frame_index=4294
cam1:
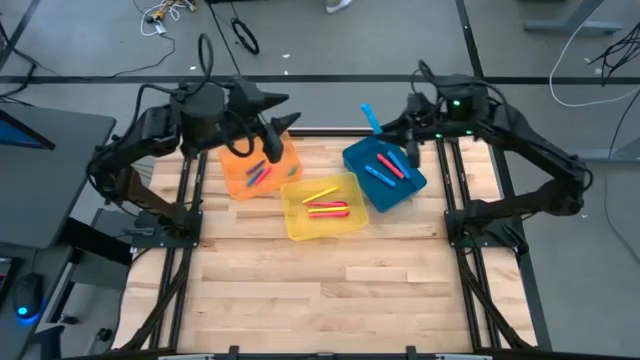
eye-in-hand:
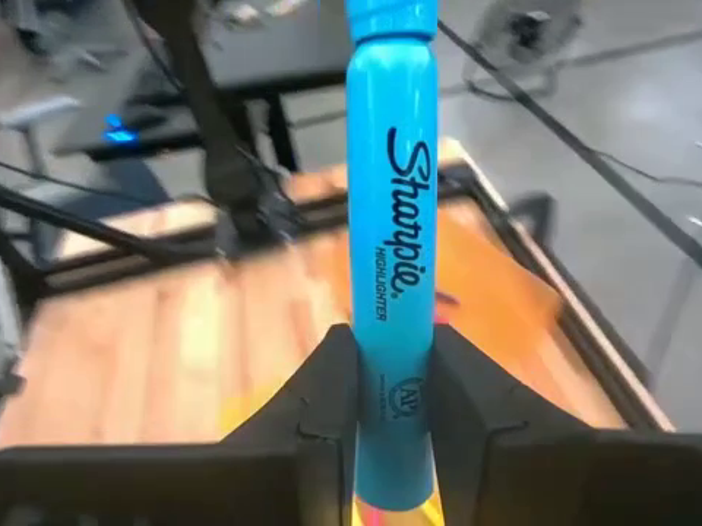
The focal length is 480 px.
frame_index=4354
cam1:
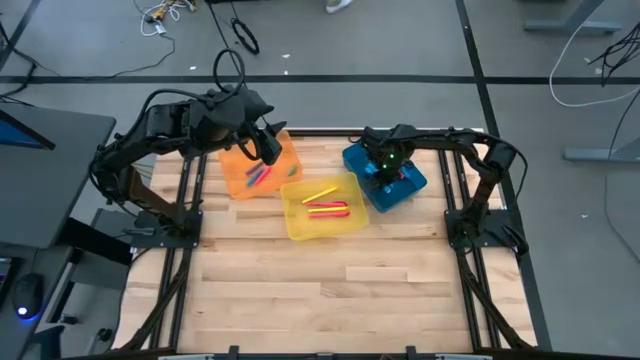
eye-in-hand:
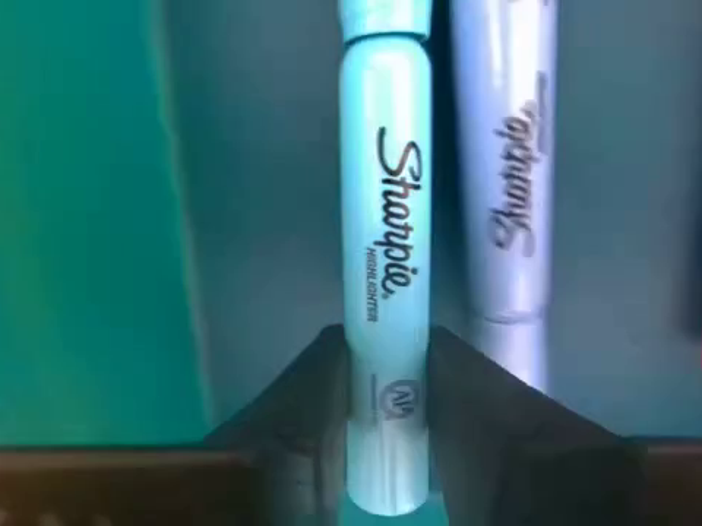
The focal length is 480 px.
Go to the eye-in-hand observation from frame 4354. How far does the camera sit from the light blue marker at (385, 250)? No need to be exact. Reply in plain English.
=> The light blue marker at (385, 250) has a depth from the camera of 89 mm.
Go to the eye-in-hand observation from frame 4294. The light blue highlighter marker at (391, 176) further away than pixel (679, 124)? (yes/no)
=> no
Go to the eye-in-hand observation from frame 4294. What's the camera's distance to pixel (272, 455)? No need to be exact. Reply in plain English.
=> Relative to the camera, pixel (272, 455) sits at a depth of 35 mm.
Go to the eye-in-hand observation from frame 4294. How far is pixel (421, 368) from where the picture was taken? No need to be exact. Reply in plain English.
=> In camera coordinates, pixel (421, 368) has a depth of 93 mm.
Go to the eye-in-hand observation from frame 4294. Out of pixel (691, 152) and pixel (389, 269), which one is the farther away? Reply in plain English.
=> Comparing pixel (691, 152) with pixel (389, 269), the object at greater depth is pixel (691, 152).
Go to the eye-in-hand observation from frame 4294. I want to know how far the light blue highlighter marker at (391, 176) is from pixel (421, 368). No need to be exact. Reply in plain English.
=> The direct distance between the light blue highlighter marker at (391, 176) and pixel (421, 368) works out to 38 mm.
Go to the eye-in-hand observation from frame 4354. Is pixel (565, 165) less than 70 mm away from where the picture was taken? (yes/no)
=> no
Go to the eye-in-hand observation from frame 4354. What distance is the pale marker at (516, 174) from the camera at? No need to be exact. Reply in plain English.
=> From the lens, the pale marker at (516, 174) is about 95 mm away.
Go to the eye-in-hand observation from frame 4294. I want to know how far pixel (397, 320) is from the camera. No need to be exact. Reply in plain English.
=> Measured from the camera, pixel (397, 320) is 92 mm away.
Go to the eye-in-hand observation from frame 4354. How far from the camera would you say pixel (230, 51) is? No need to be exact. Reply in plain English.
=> Pixel (230, 51) is at a depth of 107 mm.
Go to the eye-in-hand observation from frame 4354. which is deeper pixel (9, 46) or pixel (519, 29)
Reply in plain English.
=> Of the pair pixel (9, 46) and pixel (519, 29), the one farther out is pixel (9, 46).
